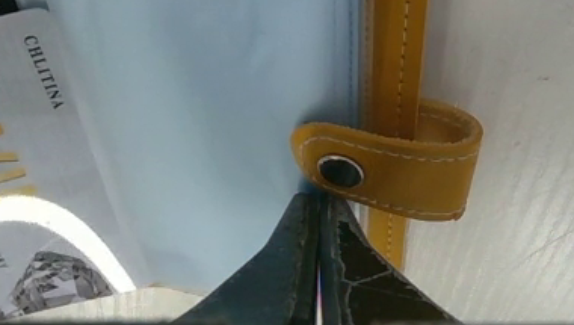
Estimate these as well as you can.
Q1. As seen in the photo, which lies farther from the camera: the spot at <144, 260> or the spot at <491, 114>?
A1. The spot at <144, 260>.

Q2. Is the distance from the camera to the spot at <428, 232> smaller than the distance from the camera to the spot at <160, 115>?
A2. No.

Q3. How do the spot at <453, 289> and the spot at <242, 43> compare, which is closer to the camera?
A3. The spot at <242, 43>.

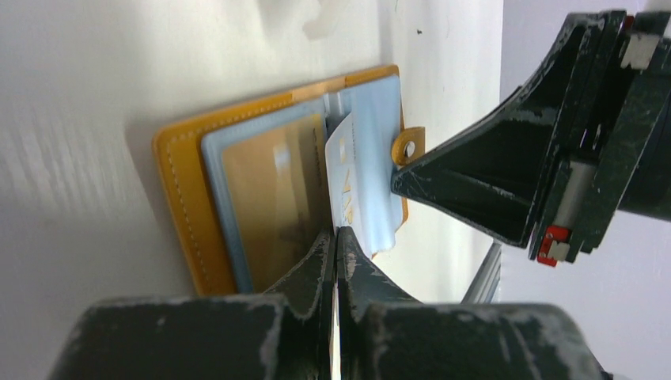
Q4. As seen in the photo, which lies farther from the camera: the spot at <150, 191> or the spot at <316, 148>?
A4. The spot at <316, 148>.

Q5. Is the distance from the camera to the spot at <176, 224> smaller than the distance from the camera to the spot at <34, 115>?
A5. No.

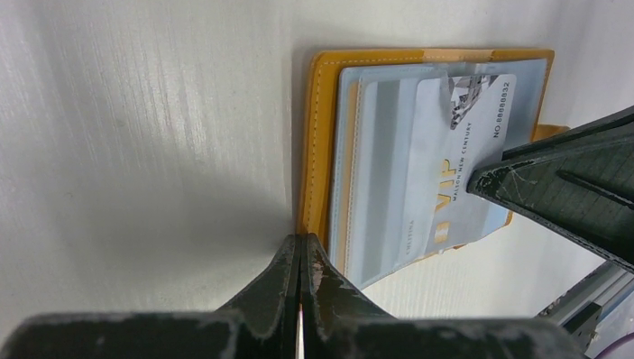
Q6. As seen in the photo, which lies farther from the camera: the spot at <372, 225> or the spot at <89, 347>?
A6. The spot at <372, 225>.

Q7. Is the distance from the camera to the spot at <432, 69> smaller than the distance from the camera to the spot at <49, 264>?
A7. No.

